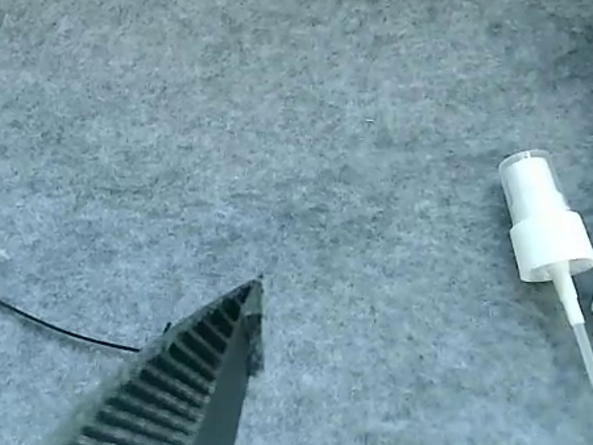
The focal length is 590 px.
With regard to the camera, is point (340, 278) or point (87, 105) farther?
point (87, 105)

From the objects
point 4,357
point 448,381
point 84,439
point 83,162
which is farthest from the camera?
point 83,162

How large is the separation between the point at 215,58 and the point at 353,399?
149 mm

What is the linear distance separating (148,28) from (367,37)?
9.7 centimetres

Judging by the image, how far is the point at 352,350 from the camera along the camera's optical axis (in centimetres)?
20.4

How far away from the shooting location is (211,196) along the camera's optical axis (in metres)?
0.230

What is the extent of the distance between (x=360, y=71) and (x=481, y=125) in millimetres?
52

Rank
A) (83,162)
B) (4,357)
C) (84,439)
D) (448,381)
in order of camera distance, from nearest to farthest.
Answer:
(84,439) < (448,381) < (4,357) < (83,162)

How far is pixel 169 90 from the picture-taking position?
0.250 m

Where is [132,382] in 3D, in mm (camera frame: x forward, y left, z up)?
(99, 27, -27)

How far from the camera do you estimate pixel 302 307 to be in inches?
8.30

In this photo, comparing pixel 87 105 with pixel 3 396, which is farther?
pixel 87 105

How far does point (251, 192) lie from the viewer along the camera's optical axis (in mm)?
229

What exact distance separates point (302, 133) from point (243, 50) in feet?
0.160

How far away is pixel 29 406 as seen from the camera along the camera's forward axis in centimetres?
21.2

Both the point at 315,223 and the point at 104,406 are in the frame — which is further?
the point at 315,223

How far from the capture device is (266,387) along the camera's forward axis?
20.3 centimetres

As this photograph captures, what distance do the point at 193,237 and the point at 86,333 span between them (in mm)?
52

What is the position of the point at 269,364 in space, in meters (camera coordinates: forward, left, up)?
(0.206, 0.009, -0.049)

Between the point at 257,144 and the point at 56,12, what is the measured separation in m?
0.123

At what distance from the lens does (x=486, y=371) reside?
0.644 feet

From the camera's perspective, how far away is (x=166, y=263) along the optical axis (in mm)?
223

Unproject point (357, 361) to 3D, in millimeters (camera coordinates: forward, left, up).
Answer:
(202, -21, -47)
